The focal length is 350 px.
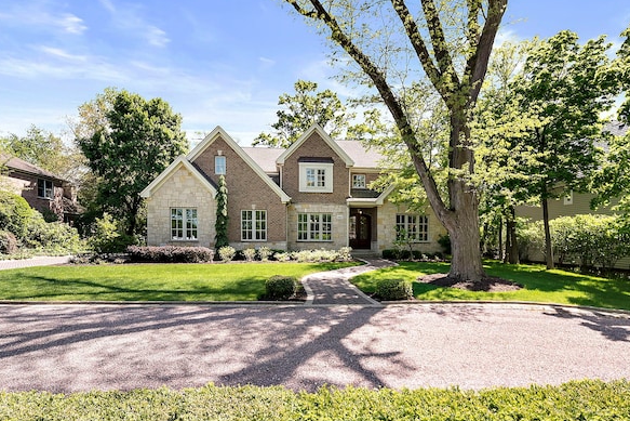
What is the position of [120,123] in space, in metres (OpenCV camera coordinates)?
(-15.50, -6.87, 27.71)

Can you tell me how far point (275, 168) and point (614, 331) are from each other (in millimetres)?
20852

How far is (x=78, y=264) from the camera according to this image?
56.5 ft

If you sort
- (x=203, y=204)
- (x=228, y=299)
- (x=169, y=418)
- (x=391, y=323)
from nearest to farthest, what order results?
(x=169, y=418)
(x=391, y=323)
(x=228, y=299)
(x=203, y=204)

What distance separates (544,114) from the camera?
17.5 m

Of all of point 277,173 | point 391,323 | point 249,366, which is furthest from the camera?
point 277,173

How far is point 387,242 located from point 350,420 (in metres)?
21.2

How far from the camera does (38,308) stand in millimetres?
8959

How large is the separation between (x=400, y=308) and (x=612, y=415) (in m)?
6.53

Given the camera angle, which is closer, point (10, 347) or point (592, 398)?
point (592, 398)

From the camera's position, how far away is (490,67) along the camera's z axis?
59.6 feet

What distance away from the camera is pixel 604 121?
16332mm

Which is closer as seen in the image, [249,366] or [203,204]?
[249,366]

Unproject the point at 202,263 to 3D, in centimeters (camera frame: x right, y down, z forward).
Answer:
(-605, 285, 1870)

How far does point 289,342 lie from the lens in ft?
21.8

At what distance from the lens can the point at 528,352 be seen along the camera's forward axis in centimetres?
645

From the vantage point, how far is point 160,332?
7.15 metres

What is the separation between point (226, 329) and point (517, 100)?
1720 centimetres

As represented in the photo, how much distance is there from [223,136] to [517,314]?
1841 centimetres

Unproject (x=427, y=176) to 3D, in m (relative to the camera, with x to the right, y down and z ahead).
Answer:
(4.04, -1.20, 12.89)

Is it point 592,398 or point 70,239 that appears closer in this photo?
point 592,398

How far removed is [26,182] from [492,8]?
114ft

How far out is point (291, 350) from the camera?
246 inches
